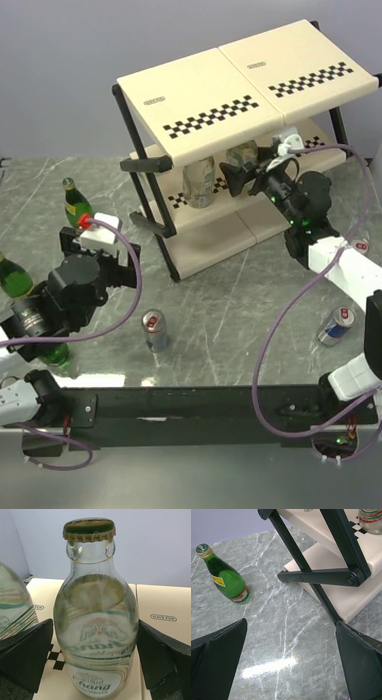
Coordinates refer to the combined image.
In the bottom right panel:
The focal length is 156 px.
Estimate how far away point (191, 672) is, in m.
0.073
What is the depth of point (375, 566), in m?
0.204
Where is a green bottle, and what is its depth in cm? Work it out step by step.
Pixel: (226, 576)
Edge pixels: (197, 546), (245, 600)
Apparent span = sqrt((245 - 197)**2 + (600 - 546)**2) = 72 px
Physical span ~ 18.2 cm
Depth = focal length * physical span / apparent span = 156 * 18.2 / 72 = 39.4 cm
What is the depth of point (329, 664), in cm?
36.7
